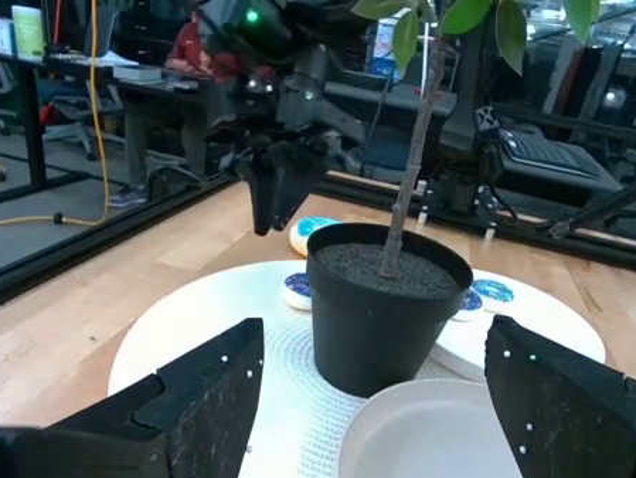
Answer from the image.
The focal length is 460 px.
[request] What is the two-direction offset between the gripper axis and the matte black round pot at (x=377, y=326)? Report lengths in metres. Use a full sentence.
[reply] The sideways and vertical offset from the gripper's axis to the matte black round pot at (x=377, y=326) is 0.017 m right and 0.088 m down.
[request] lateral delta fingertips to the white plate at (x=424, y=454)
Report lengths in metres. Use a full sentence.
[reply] Compared with the fingertips, the white plate at (x=424, y=454) sits off to the side by 0.047 m right.
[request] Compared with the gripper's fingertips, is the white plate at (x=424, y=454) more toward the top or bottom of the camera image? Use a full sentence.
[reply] The white plate at (x=424, y=454) is closer to the bottom edge than the gripper's fingertips.
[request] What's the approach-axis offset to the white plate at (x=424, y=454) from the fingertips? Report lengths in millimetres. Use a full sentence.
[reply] The axial distance from the jaws to the white plate at (x=424, y=454) is 139 mm.
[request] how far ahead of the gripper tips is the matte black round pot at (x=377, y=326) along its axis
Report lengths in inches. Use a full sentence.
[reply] Only counting the approach direction, the matte black round pot at (x=377, y=326) is forward of the fingertip plane by 6.8 in.
